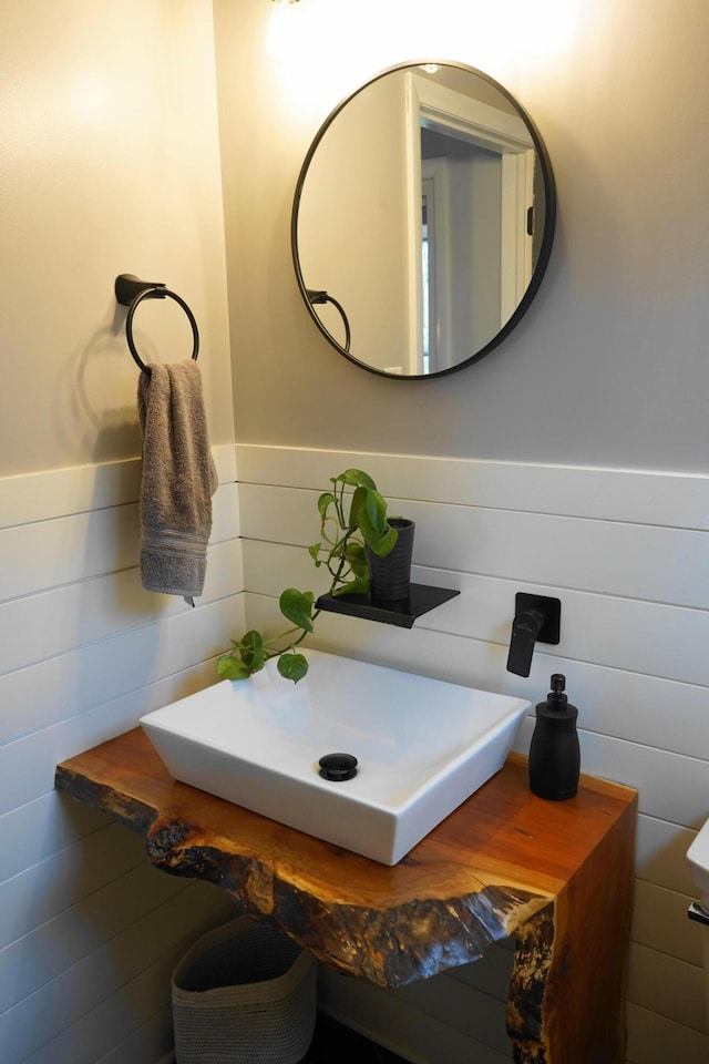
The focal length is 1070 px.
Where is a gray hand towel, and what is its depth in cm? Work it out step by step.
Pixel: (175, 481)
Opposite edges: (173, 364), (177, 594)
Apparent span = √((177 - 173)² + (594 - 364)²) = 230 px
True span ≈ 32.8 cm
Distance = focal length × true span / apparent span = 1070 × 32.8 / 230 = 152.6 cm
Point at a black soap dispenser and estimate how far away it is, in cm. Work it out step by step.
Pixel: (555, 746)
Opposite edges: (553, 800), (557, 673)
Apparent span = √((557 - 553)² + (800 - 673)²) = 127 px
True span ≈ 16.7 cm
Distance = focal length × true span / apparent span = 1070 × 16.7 / 127 = 140.7 cm
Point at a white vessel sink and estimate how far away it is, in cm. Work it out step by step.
Pixel: (353, 720)
Opposite edges: (151, 740), (506, 754)
Apparent span = √((506 - 151)² + (754 - 740)²) = 355 px
True span ≈ 49.1 cm
Distance = focal length × true span / apparent span = 1070 × 49.1 / 355 = 148.0 cm
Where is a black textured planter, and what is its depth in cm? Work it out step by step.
Pixel: (392, 565)
Opposite edges: (382, 601), (406, 518)
Apparent span = √((406 - 382)² + (601 - 518)²) = 86 px
True span ≈ 12.2 cm
Distance = focal length × true span / apparent span = 1070 × 12.2 / 86 = 151.8 cm
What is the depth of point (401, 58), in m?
1.461
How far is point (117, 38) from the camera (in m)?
1.488
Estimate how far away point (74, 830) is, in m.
1.570
